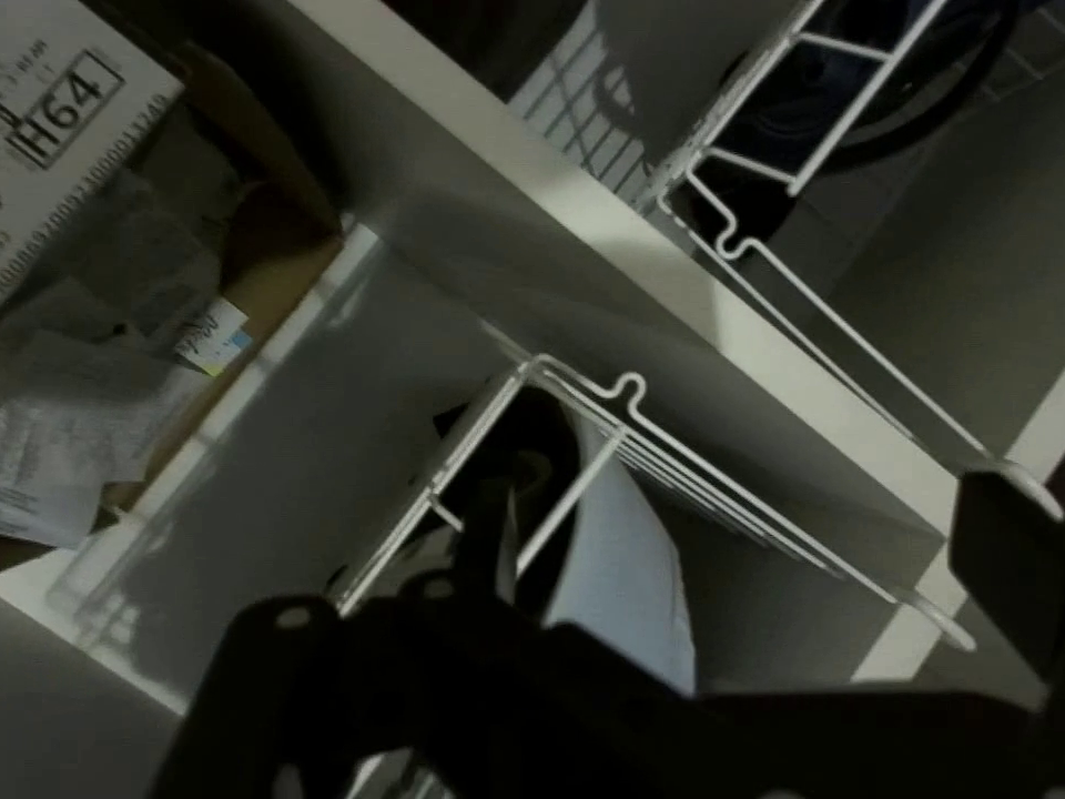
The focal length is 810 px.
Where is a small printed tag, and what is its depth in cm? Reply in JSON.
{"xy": [215, 340], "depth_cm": 50.9}
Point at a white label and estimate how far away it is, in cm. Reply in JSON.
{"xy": [9, 154], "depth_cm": 22.4}
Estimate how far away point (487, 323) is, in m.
0.556
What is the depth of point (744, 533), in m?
0.414
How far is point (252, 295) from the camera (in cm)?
51.6
